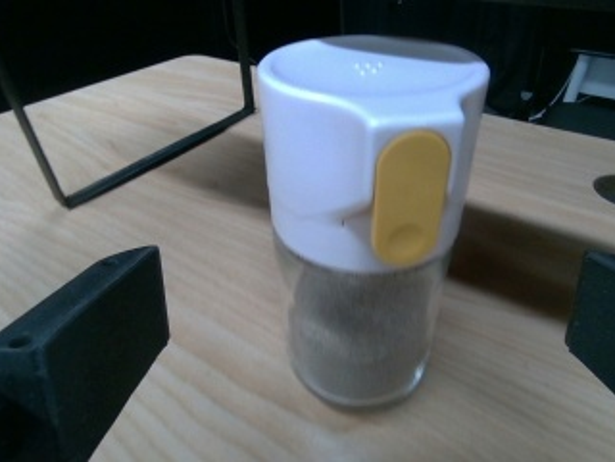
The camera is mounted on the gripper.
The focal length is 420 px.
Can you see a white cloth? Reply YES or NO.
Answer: NO.
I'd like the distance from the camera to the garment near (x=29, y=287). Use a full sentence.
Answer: I don't see the garment anywhere in the frame.
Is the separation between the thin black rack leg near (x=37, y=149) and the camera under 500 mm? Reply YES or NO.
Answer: YES.
